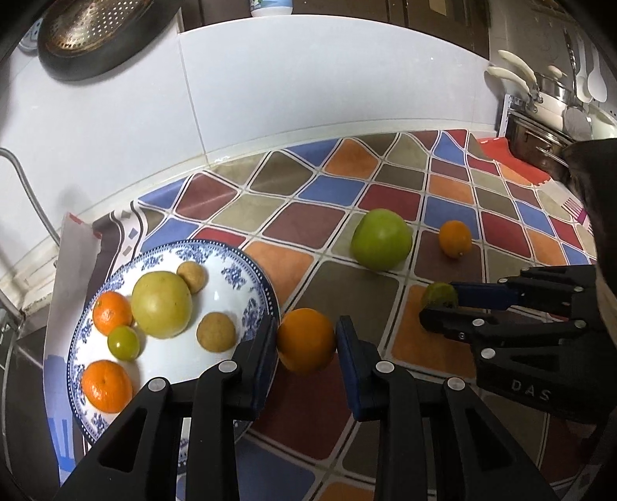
The distance between the lens and the green citrus located at (438,294) is 14.5 centimeters.
The estimated depth of the yellow-green apple located at (161,304) from the camera is 13.9 centimeters.
The spot at pixel (485,399) and the spot at pixel (367,283) differ in depth, and the closer of them is the spot at pixel (485,399).
The depth at the blue-patterned plate located at (246,277) is 18.7 centimeters.
The distance between the lens and the spot at pixel (300,108) is 30.7 centimeters.
The camera's distance to the spot at pixel (170,136) comes out to 26.0 centimeters.
From the look of it, the spot at pixel (246,214) is 27.5 centimeters from the camera.
The spot at pixel (246,171) and the spot at pixel (460,332) differ in depth, and the closer of them is the spot at pixel (460,332).
